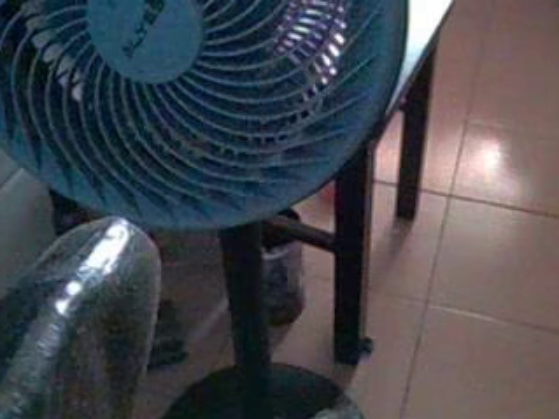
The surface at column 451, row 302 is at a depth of 1076 mm.
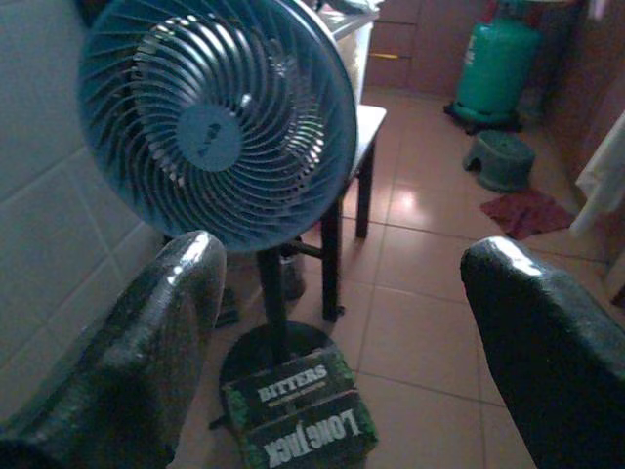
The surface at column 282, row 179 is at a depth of 360 mm.
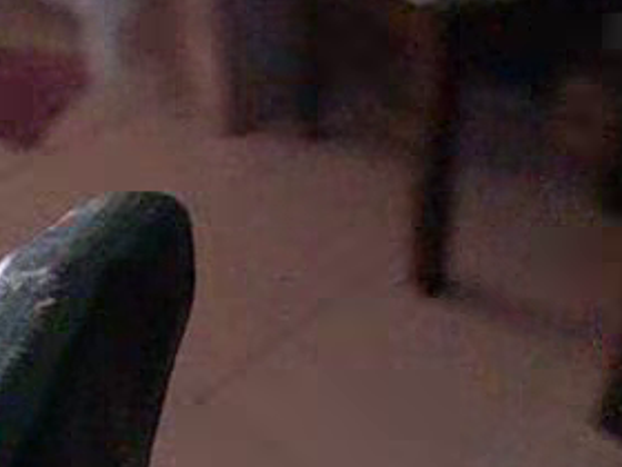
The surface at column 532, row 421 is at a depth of 995 mm.
